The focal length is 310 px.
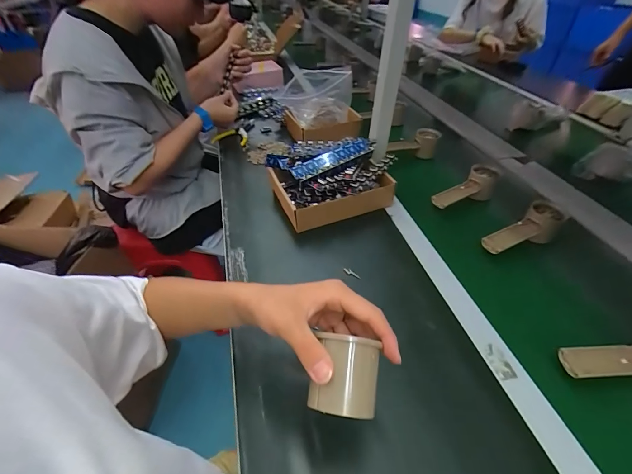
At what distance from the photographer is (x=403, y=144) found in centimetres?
74.9

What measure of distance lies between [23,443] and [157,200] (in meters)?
0.76

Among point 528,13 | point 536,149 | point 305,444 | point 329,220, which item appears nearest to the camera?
point 305,444

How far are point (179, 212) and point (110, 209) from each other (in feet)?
0.84

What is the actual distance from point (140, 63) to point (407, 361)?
2.467 feet

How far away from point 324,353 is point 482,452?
25.0 cm

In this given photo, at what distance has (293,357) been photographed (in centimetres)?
40.4

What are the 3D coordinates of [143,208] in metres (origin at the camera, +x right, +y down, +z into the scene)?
(-0.461, -0.076, 0.839)

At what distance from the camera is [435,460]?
13.69 inches

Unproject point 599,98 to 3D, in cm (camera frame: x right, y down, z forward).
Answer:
(85.1, -41.5, 94.2)

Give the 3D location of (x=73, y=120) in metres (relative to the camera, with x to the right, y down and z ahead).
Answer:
(-0.457, -0.218, 0.590)

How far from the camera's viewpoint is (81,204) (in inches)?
61.30

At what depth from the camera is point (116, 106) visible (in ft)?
1.99

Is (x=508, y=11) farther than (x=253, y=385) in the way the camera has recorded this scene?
Yes

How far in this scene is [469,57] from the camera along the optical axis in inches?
63.01

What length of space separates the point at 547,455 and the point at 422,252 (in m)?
0.29

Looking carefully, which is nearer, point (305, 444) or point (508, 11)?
point (305, 444)

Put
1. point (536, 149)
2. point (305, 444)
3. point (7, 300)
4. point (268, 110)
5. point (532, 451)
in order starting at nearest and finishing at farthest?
1. point (7, 300)
2. point (532, 451)
3. point (305, 444)
4. point (268, 110)
5. point (536, 149)

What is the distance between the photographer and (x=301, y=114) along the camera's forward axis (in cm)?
76.5

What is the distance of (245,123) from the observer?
2.912 feet

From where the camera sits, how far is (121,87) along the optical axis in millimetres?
588

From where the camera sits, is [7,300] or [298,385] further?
[298,385]

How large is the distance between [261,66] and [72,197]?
45.26 inches
